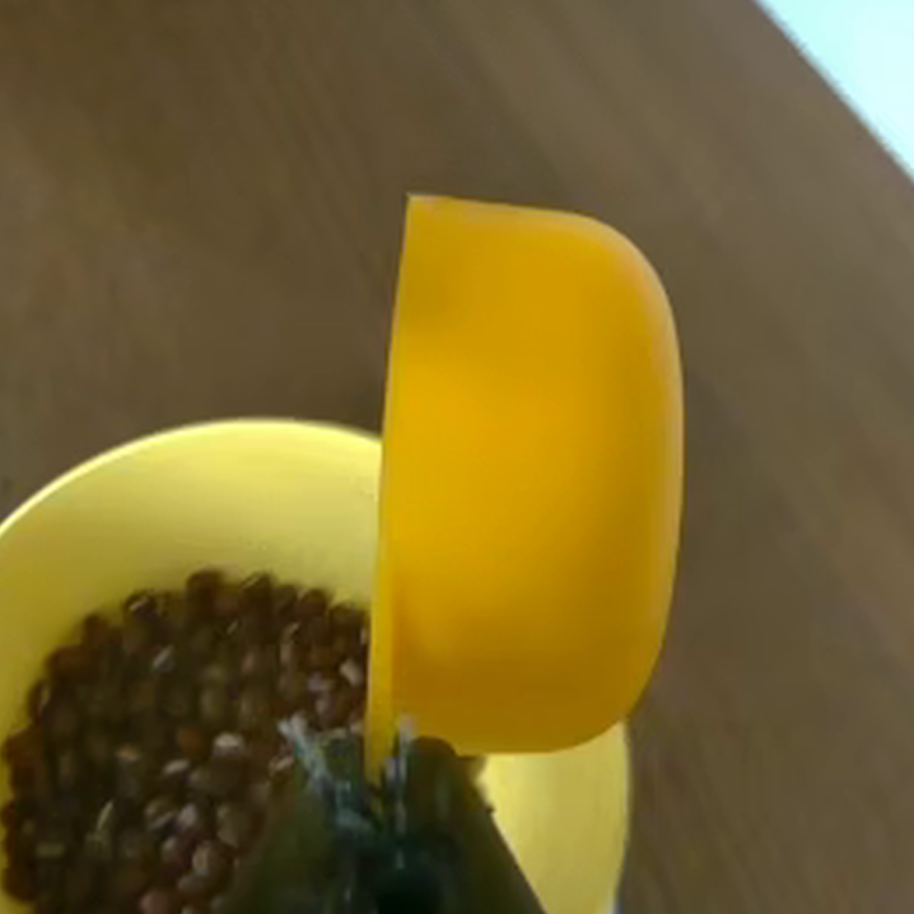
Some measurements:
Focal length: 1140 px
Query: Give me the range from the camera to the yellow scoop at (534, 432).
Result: approximately 11 centimeters
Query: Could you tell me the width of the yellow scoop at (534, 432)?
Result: approximately 3 centimeters
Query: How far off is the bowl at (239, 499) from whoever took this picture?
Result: approximately 23 centimeters
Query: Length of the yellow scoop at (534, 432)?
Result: approximately 6 centimeters
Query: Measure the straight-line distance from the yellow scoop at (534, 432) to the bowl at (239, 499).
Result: approximately 13 centimeters
